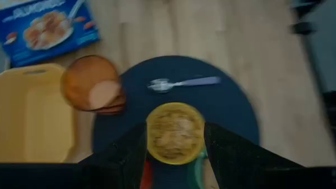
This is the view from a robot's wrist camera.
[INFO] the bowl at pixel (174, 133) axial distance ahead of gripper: 218 mm
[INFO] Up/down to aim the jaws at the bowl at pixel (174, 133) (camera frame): down
